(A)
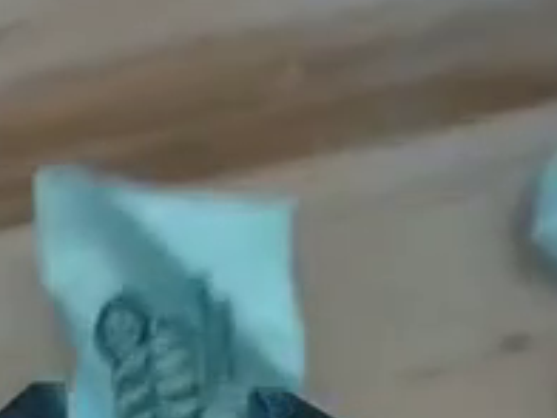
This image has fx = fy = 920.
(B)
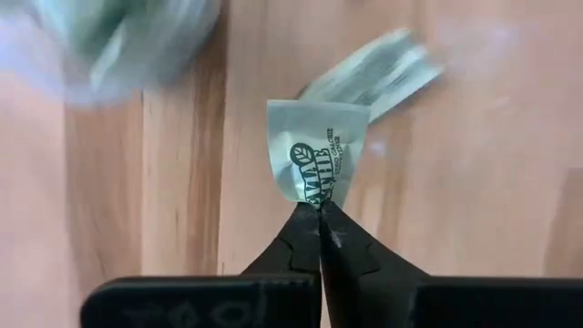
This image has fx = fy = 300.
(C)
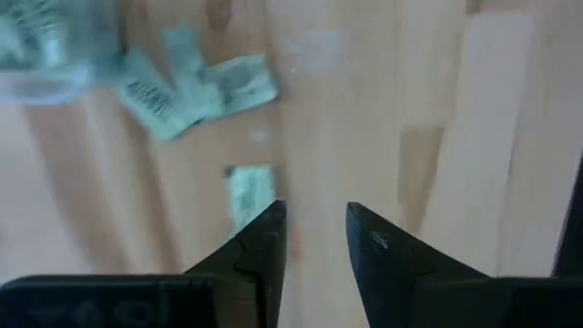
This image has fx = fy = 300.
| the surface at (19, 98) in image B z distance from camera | 0.155m. |
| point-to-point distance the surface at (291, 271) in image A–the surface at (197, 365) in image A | 0.018m. |
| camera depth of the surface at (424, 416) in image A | 0.131m. |
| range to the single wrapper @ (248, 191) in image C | 0.223m. |
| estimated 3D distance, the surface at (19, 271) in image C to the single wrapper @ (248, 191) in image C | 0.223m. |
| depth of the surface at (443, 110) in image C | 0.205m. |
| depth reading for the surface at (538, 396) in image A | 0.133m. |
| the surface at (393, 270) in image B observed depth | 0.061m. |
